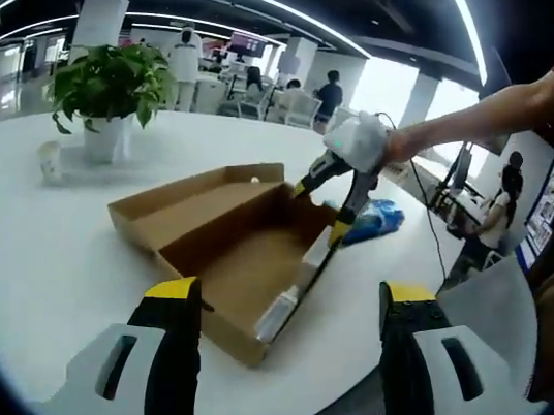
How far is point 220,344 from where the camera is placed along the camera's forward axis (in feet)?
0.713

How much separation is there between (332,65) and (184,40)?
5273 millimetres

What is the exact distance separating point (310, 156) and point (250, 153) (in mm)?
292

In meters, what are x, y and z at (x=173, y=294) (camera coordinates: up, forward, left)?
(-0.043, 0.092, 0.050)

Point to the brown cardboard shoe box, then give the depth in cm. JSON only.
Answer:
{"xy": [216, 245], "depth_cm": 31.9}

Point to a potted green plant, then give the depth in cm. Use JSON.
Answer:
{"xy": [111, 86], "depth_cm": 31.0}

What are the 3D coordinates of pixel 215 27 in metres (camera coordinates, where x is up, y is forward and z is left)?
(5.273, 4.668, 1.915)

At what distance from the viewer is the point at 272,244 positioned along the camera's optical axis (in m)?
0.405

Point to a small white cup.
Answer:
[50, 162]

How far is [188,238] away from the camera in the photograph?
0.255m

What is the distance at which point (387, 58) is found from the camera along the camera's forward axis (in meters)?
4.343

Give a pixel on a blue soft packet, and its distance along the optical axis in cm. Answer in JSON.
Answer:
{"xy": [373, 221], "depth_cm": 49.7}

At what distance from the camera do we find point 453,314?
28.3 centimetres

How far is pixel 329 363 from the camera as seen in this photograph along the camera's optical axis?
236 millimetres

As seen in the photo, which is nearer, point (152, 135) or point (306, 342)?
point (306, 342)

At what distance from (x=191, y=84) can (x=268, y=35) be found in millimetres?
5113

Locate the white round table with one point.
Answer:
(37,250)

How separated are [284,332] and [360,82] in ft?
21.384

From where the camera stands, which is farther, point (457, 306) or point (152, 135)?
point (152, 135)

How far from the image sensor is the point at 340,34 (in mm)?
4076

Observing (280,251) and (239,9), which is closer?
(280,251)

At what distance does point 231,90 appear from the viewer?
10.151 ft
